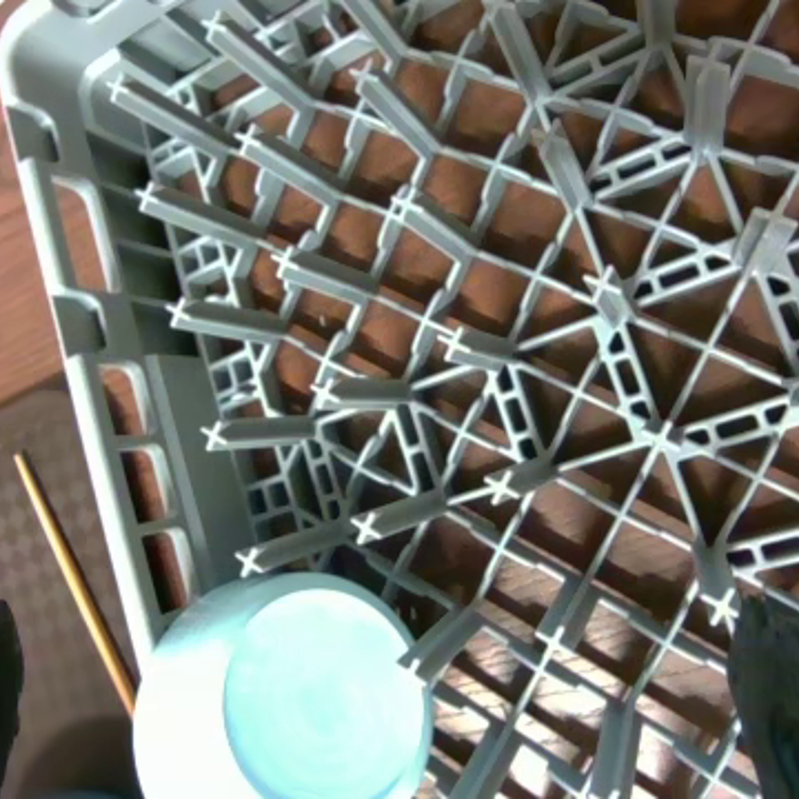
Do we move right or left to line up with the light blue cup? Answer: left
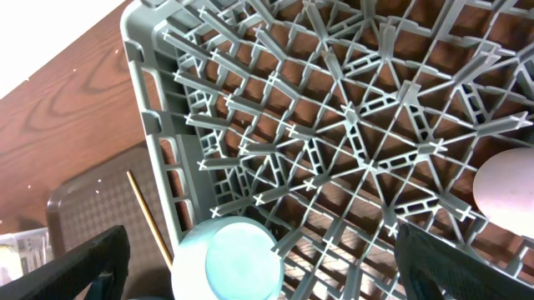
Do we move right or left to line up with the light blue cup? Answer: left
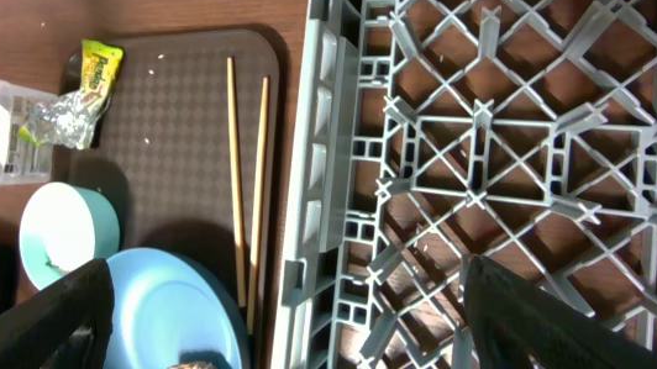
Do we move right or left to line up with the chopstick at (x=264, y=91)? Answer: left
